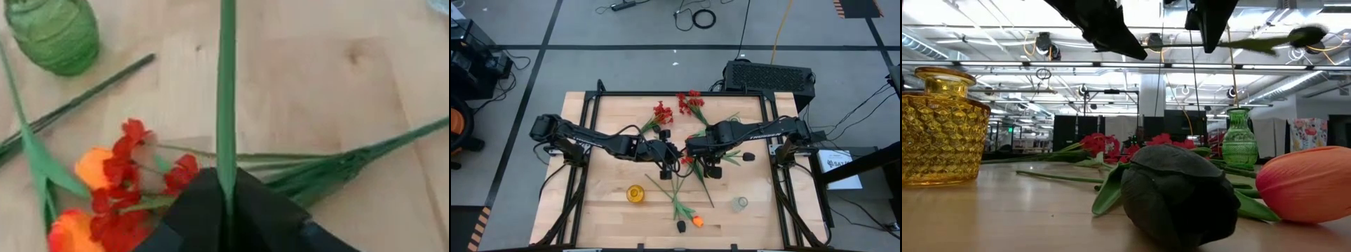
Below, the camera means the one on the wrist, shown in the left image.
The green vase at pixel column 40, row 4 has a depth from the camera of 32.3 centimeters.
The distance between the lens and the point at column 251, row 34 is 37.6 centimeters.
The point at column 414, row 210 sits 27.5 centimeters from the camera.
Along the camera's viewing axis, the point at column 267, row 44 is 36.7 centimeters out.
The camera is separated from the point at column 215, row 14 by 39.7 centimeters.
The point at column 355, row 162 lies at roughly 28.4 centimeters from the camera.
